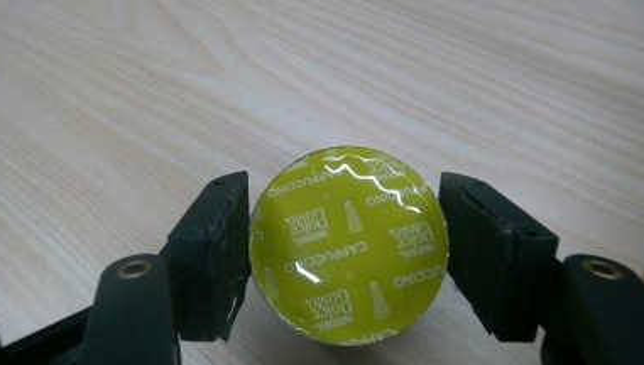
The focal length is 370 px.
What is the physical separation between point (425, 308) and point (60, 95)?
0.182 metres

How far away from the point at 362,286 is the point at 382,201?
0.062 ft

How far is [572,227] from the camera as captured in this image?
140 mm

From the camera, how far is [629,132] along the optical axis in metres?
0.160

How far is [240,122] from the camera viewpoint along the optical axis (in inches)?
6.31

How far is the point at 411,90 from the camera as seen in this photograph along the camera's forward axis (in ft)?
0.555

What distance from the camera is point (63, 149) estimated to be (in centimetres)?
15.3

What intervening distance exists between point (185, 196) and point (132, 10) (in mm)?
119

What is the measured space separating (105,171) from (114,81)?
0.049 meters

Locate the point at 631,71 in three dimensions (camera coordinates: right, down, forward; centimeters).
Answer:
(14.6, -5.2, 17.6)

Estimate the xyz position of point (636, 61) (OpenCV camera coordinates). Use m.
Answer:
(0.151, -0.058, 0.179)

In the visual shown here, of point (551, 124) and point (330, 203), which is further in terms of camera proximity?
point (551, 124)

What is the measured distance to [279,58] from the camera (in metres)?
0.177

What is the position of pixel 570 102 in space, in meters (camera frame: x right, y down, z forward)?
(0.112, -0.036, 0.167)

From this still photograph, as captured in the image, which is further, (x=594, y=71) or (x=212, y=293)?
(x=594, y=71)

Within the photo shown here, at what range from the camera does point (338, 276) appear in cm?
7.9

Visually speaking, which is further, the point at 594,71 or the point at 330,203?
the point at 594,71

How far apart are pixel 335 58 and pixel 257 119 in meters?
0.051

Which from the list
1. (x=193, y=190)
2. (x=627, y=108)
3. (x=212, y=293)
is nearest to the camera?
(x=212, y=293)

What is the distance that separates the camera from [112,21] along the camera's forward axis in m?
0.189

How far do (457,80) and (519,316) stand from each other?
0.415ft

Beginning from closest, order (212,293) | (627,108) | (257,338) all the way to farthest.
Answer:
1. (212,293)
2. (257,338)
3. (627,108)

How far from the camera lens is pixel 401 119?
162 millimetres
